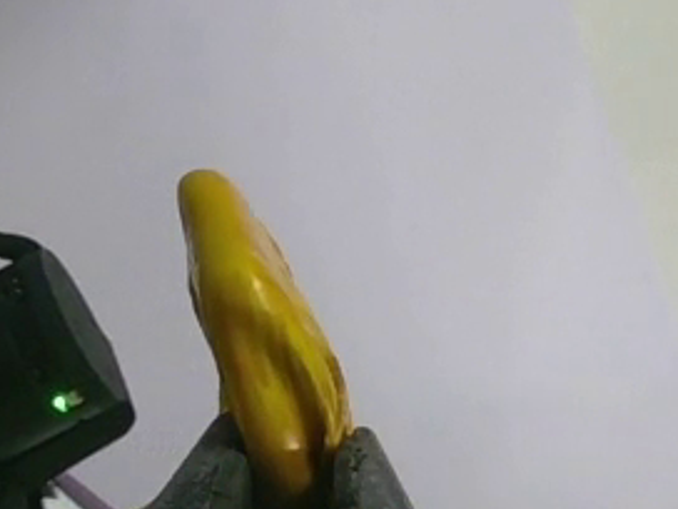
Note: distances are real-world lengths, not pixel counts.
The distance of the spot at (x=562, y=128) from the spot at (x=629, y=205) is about 0.099m.
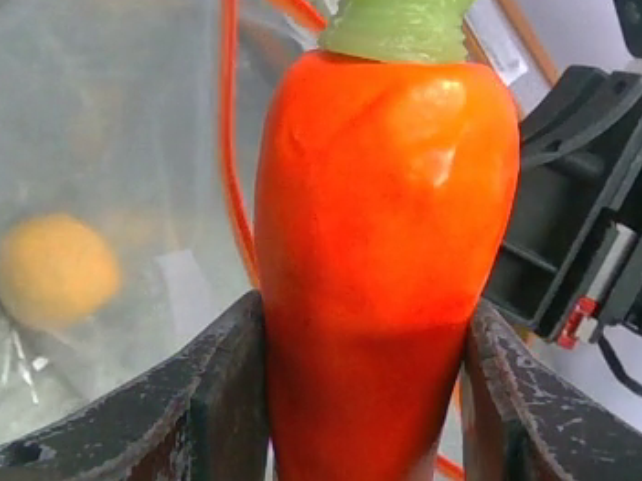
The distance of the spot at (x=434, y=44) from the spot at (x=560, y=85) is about 0.210m.
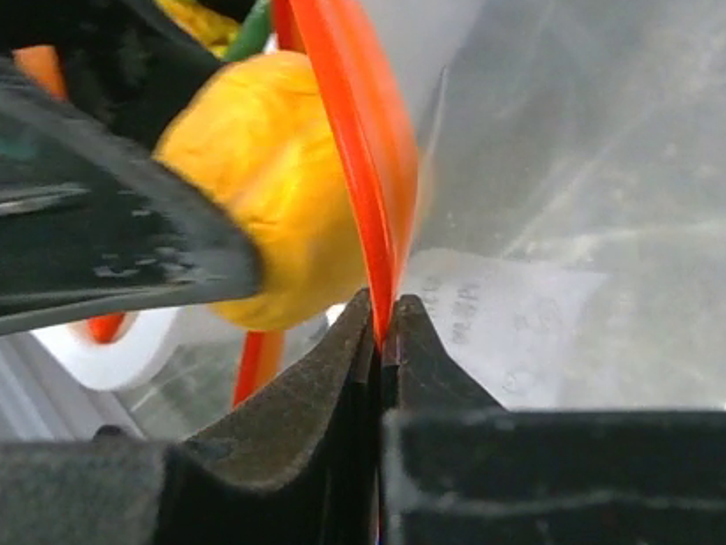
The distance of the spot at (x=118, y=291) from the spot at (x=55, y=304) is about 0.013m.
